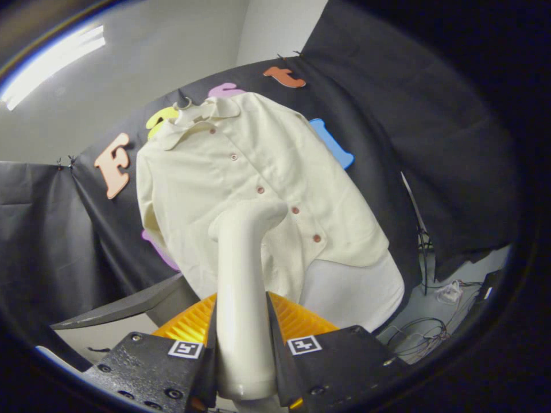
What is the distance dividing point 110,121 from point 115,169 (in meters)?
1.329

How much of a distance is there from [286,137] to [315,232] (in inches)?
9.67

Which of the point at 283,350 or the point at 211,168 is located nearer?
the point at 283,350

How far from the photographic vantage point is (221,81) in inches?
32.61

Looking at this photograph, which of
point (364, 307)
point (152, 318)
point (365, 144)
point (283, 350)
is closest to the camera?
point (283, 350)

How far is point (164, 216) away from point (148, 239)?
0.480m

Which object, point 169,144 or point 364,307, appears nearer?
point 364,307

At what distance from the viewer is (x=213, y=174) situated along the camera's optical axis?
36.7cm

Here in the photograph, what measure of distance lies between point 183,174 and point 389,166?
0.855 metres

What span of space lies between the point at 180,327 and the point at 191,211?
296 millimetres

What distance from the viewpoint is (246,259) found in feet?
0.385

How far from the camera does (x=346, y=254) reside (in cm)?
33.6

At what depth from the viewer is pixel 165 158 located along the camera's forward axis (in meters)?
0.365

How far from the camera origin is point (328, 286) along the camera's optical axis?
32.0 centimetres

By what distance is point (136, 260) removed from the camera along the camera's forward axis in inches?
25.38

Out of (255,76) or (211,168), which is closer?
(211,168)

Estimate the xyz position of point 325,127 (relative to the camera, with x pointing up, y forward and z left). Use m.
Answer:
(0.424, 0.798, -0.250)

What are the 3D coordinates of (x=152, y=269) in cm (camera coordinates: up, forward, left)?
(-32.3, 65.5, 53.4)

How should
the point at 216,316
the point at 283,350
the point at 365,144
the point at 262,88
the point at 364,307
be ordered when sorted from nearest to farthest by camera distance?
the point at 283,350 < the point at 216,316 < the point at 364,307 < the point at 365,144 < the point at 262,88

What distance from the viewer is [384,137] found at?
775 millimetres

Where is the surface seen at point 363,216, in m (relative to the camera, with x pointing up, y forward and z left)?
(-0.021, 0.351, -0.179)

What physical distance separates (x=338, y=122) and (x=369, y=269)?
30.63 inches

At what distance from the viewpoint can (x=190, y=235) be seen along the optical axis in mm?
325
